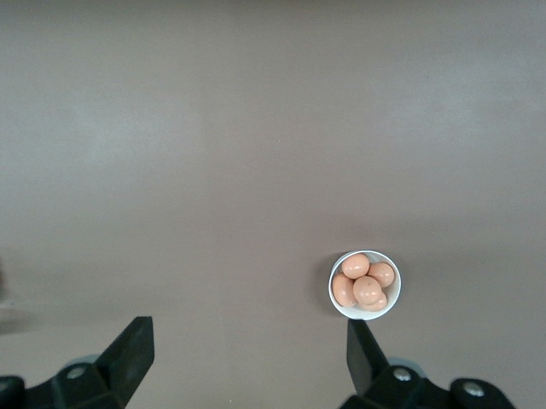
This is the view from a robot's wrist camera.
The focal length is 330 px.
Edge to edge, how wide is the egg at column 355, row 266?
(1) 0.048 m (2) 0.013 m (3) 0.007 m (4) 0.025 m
(1) 0.048 m
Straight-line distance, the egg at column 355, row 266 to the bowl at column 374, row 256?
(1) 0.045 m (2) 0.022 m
(1) 0.045 m
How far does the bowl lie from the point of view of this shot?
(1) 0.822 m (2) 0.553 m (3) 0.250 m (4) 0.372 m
(2) 0.553 m
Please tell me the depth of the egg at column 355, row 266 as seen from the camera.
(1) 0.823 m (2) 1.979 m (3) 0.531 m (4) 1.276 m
(3) 0.531 m
